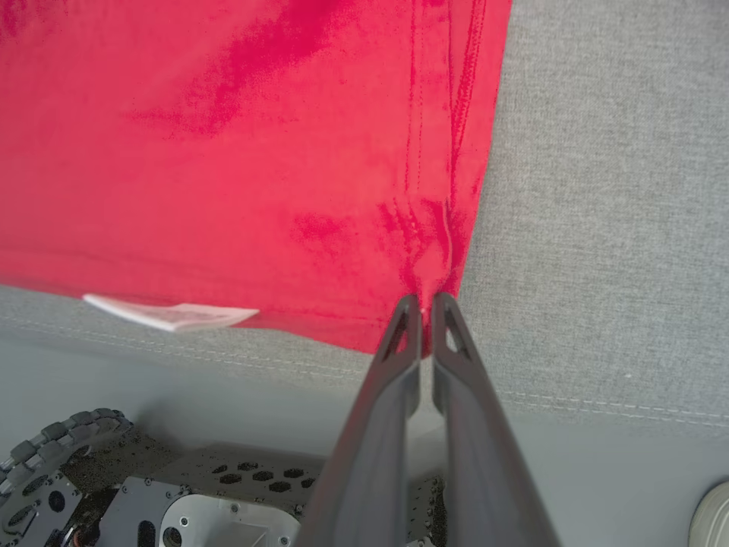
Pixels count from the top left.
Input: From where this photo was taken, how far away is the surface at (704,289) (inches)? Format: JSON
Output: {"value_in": 5.7}
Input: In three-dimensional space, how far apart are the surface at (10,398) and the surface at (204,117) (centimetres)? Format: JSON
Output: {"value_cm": 21.7}
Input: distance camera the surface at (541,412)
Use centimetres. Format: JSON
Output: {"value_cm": 17.0}
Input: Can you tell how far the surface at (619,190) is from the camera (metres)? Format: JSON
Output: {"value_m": 0.150}
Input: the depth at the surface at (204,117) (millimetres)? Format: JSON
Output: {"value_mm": 196}
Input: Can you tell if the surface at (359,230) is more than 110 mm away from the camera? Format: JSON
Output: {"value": true}
